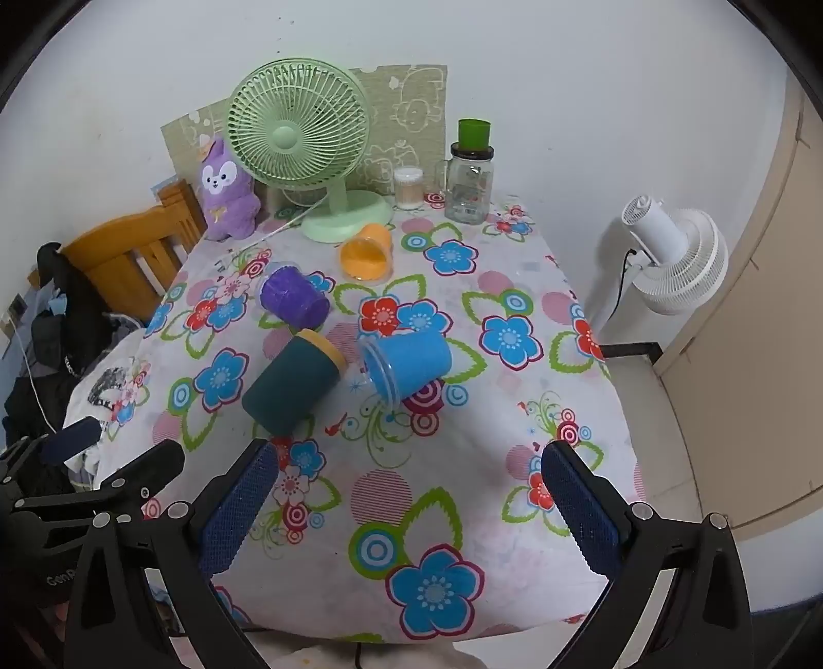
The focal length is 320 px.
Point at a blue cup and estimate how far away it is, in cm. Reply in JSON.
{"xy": [401, 363], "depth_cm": 29.1}
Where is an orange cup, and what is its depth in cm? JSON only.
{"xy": [367, 251], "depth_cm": 43.2}
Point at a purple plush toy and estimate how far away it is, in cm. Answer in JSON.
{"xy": [230, 203], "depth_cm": 49.6}
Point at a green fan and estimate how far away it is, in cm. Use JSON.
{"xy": [298, 115], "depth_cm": 30.0}
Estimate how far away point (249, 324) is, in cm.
41.6
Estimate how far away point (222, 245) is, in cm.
55.2
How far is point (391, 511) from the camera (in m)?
0.270
